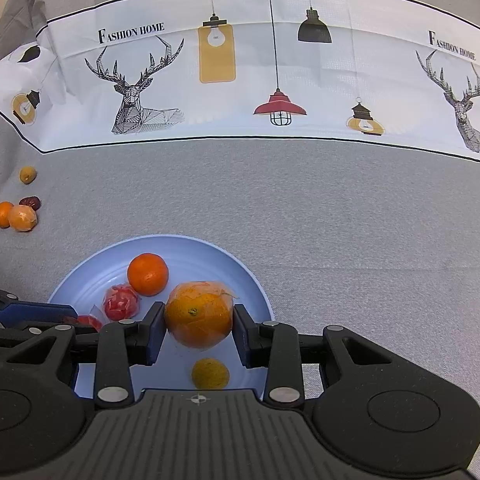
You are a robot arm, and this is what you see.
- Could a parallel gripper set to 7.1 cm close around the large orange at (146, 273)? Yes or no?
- Yes
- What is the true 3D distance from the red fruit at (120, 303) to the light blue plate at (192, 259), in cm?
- The estimated distance from the light blue plate at (192, 259) to the red fruit at (120, 303) is 7 cm.
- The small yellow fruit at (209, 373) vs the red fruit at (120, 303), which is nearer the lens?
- Looking at the small yellow fruit at (209, 373) and the red fruit at (120, 303), what sits nearer the lens is the small yellow fruit.
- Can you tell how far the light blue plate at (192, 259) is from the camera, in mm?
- The light blue plate at (192, 259) appears at a camera distance of 262 mm.
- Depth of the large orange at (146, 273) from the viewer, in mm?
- The distance between the lens and the large orange at (146, 273) is 244 mm.
